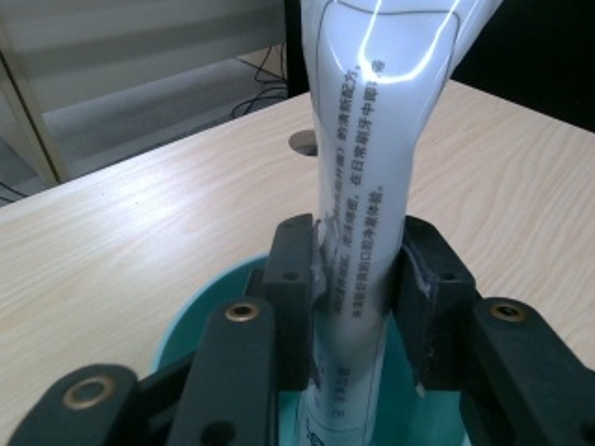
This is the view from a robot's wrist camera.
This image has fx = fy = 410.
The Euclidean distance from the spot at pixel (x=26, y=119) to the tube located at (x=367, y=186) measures 146 centimeters.
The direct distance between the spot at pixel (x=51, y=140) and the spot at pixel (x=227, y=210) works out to 130 centimeters.
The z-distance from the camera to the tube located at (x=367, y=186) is 8 centimeters.
